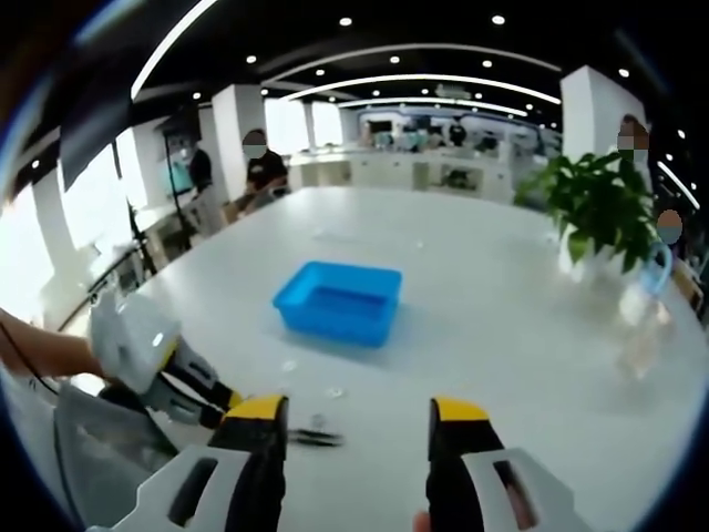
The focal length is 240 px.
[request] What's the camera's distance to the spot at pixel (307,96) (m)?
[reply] 4.126 m.
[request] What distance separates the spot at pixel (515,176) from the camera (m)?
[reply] 1.753 m.
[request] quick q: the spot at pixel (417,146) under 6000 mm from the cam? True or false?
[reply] True.
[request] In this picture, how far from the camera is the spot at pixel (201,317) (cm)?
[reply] 38.8 cm.
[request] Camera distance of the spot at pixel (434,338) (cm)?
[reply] 32.1 cm.
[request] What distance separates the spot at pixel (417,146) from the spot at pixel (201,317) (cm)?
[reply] 548.6 cm.
